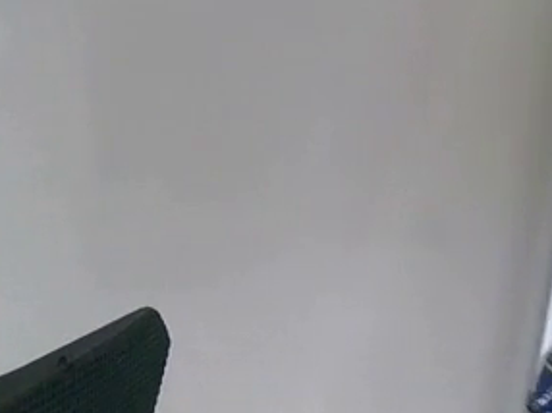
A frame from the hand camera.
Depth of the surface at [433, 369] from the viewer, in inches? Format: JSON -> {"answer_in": 19.9}
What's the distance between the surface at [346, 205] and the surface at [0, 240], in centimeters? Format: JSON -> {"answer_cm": 19.1}
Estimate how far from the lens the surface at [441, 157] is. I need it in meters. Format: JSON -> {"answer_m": 0.464}
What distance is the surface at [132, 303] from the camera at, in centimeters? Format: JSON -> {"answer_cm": 45.6}
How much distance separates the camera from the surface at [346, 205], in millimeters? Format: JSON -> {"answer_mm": 463}
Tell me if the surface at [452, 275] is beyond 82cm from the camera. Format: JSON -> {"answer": false}
